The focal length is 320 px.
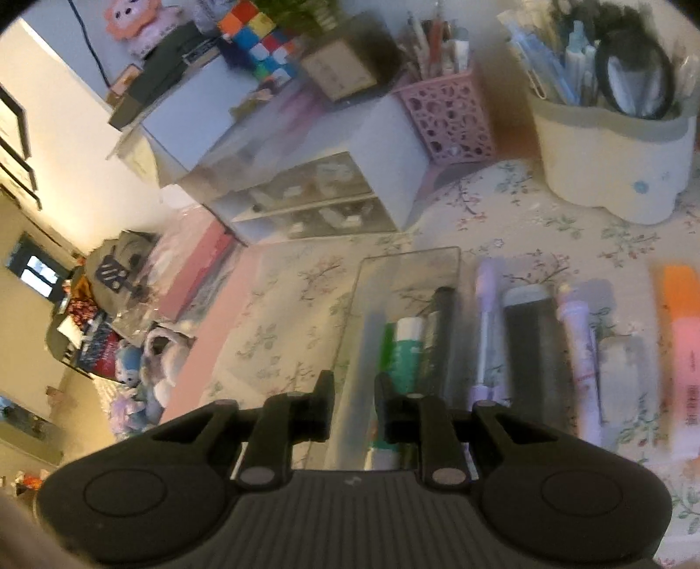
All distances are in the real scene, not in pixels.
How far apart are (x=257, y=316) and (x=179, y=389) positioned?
0.142 meters

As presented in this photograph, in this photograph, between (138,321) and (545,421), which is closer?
(545,421)

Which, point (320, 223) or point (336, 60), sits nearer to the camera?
point (336, 60)

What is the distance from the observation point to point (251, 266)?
0.394 meters

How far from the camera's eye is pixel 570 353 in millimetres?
154

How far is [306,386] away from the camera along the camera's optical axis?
24.3 centimetres

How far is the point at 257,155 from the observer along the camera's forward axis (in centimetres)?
25.2

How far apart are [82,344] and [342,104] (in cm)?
163.6

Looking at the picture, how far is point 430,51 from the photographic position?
0.205 metres

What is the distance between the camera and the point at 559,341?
0.540 feet

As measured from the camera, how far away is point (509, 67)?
8.74 inches

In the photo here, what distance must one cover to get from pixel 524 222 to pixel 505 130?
0.126 metres

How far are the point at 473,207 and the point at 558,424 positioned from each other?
18.1 cm

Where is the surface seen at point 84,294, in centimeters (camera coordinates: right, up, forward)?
(-217.1, 7.8, 198.2)

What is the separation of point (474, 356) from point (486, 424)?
128mm

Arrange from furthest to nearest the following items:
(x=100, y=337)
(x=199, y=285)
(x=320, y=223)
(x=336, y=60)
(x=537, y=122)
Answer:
(x=100, y=337) > (x=199, y=285) > (x=320, y=223) > (x=336, y=60) > (x=537, y=122)

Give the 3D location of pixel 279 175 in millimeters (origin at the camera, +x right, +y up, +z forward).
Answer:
(-65, 113, 268)

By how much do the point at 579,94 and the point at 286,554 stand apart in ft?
0.764

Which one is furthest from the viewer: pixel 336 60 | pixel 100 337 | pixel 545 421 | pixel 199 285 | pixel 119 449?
pixel 100 337

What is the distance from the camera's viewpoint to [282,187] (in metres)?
0.281

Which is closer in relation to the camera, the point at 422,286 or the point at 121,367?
the point at 422,286

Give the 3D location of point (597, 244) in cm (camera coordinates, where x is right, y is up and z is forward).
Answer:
(17.1, 4.2, 17.9)

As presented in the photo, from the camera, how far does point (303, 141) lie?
0.269 meters
